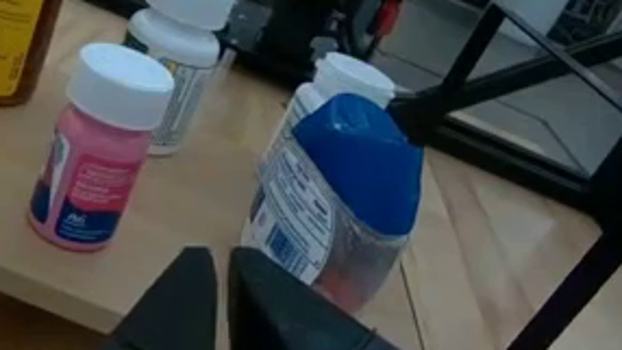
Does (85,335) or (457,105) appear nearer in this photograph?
(85,335)

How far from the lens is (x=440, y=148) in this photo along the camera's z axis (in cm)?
77.1

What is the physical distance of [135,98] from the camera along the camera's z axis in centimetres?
25.5

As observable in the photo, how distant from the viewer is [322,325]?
3.13 inches

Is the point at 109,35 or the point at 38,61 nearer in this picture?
the point at 38,61

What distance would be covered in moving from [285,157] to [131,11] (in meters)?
0.464

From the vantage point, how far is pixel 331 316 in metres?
0.082

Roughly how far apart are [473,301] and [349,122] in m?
0.268

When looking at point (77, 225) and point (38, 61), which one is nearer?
point (77, 225)

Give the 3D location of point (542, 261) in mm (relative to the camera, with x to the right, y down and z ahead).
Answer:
(186, 71, 630)

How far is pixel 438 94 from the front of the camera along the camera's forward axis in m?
0.746

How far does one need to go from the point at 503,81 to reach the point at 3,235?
0.576 m

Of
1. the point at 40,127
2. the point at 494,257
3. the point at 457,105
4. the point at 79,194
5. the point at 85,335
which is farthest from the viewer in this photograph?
the point at 457,105

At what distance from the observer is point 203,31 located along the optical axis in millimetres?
350

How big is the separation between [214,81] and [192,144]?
245 mm

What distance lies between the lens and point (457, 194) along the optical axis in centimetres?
67.6

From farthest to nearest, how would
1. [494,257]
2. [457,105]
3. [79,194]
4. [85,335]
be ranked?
1. [457,105]
2. [494,257]
3. [85,335]
4. [79,194]

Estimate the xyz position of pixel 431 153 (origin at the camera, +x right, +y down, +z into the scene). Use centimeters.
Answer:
(11.7, -2.2, 74.6)

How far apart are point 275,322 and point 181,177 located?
0.969ft

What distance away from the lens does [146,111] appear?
0.854 ft

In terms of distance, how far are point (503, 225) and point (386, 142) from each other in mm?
415

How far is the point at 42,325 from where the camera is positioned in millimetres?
294

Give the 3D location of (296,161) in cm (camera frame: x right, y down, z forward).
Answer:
(-0.7, -0.5, 29.5)
